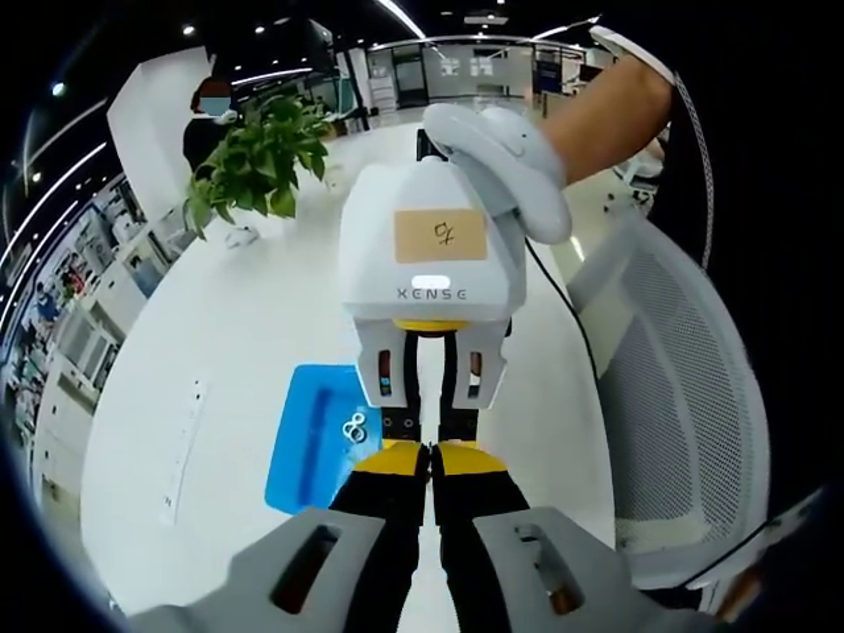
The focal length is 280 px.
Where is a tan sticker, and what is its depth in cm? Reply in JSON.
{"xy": [452, 234], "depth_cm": 7.4}
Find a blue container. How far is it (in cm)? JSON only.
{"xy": [314, 455], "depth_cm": 27.1}
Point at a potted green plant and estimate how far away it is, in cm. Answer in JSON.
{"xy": [251, 170], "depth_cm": 41.0}
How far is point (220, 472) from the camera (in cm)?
25.3
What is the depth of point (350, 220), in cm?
8.2
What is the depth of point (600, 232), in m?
1.695
